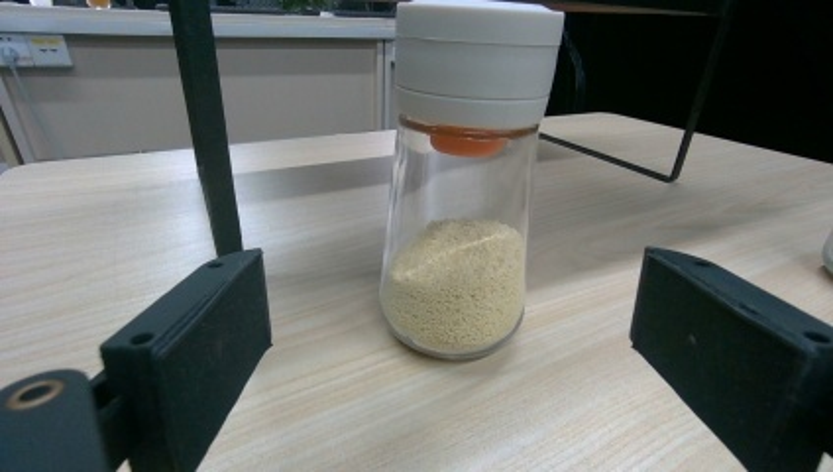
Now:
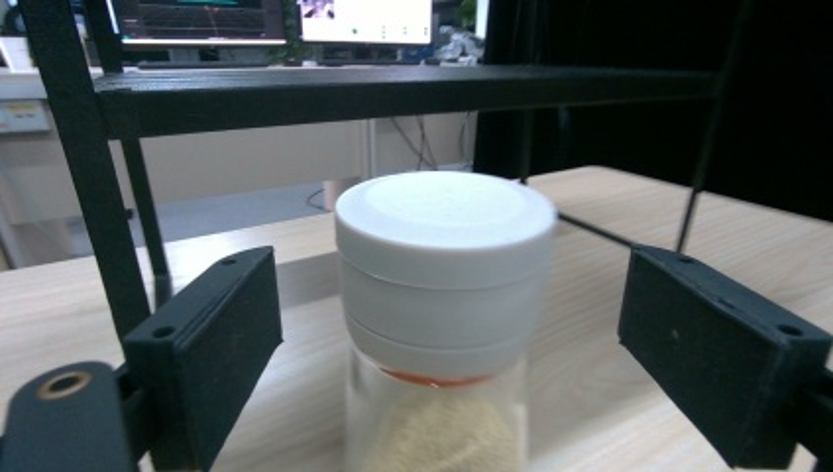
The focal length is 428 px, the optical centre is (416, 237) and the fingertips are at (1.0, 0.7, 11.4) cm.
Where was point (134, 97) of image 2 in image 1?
out of view
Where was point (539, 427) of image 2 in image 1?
[538, 273]
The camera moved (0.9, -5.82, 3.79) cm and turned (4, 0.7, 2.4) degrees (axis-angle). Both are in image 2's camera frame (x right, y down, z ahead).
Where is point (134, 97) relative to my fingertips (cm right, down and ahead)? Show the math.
Same point in image 1: out of view, so can't triangulate
Depth by eye ~ 15.2 cm
Right of the camera = (x - centre x) * depth / focal length = (134 - 416) * 15.2 / 428 = -10.0 cm
Down from the camera = (y - centre y) * depth / focal length = (97 - 237) * 15.2 / 428 = -5.0 cm
From the fingertips = (right, down, depth) - fingertips = (-10.0, -5.0, 15.2) - (1.0, 0.7, 11.4) = (-11.0, -5.7, 3.8) cm
If I closed now, would that point be between the fingertips? no
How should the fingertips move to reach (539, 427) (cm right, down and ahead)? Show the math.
Same point in image 1: (538, 273)
Lens distortion: small
Corrected for the turn = (538, 273) rotated by (-4, -0.7, -2.4) degrees = (535, 298)
Parallax in y = 298 - 427 = -129 px
Pixels from centre = 298 - 237 = 61 px
Depth = (focal length * move down - pixels from centre * move ahead) / parallax = (428 * (-5.82) - 61 * 3.79) / (-129) = (-2490.96 - 231.19) / (-129) = -2722.15 / (-129) = 21.1 cm
Right of the camera = (x - centre x) * depth / focal length = (539 - 416) * 21.1 / 428 = 6.1 cm
Down from the camera = (y - centre y) * depth / focal length = (427 - 237) * 21.1 / 428 = 9.4 cm
From the fingertips = (right, down, depth) - fingertips = (6.1, 9.4, 21.1) - (1.0, 0.7, 11.4) = (5.1, 8.7, 9.7) cm
If I closed now, would that point be between the fingertips? no
